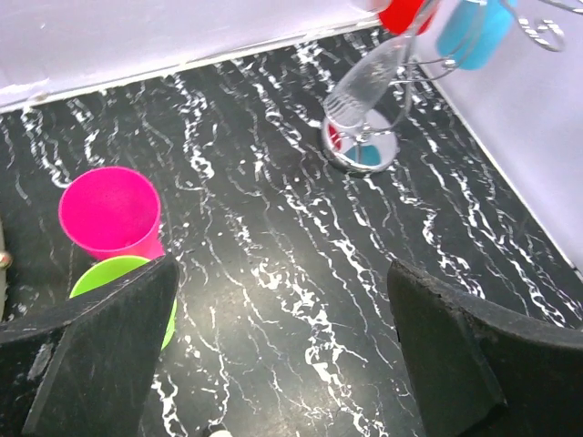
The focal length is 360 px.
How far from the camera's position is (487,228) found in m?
0.644

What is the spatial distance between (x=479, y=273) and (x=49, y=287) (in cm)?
63.8

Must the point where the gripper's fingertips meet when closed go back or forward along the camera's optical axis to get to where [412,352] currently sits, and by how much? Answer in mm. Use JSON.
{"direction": "back", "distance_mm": 30}

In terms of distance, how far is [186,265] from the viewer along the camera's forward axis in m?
0.479

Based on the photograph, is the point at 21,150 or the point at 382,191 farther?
the point at 382,191

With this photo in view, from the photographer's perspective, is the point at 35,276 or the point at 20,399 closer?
the point at 20,399

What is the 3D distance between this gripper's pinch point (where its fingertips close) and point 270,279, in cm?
35.9

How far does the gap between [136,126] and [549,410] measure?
0.573 meters

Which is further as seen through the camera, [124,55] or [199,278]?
[124,55]

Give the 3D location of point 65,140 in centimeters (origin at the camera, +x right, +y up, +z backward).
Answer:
(-31.0, 11.3, -49.8)

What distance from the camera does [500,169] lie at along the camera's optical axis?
2.326ft

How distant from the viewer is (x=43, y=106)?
19.99 inches

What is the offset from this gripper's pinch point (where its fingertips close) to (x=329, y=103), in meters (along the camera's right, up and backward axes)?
(0.056, 0.164, -0.291)

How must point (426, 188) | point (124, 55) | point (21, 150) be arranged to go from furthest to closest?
point (426, 188) > point (124, 55) > point (21, 150)

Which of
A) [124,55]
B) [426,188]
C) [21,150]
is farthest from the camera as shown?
[426,188]

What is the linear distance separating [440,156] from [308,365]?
0.461 metres

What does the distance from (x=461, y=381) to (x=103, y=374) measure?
89mm

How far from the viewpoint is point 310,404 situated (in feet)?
1.492

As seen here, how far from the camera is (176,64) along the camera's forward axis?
1.956 ft

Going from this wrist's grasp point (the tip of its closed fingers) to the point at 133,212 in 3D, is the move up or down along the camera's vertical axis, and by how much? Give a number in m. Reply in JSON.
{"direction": "up", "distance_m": 0.028}

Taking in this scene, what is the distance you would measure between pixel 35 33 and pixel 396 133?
0.579 m

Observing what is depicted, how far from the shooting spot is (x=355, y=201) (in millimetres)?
589

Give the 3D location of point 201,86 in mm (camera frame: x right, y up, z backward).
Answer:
(-139, 223, -593)

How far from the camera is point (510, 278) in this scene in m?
0.616

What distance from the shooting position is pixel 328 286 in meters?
0.521

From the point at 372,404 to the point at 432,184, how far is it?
1.269 ft

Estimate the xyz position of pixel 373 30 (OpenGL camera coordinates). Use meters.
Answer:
(0.190, 0.411, -0.765)
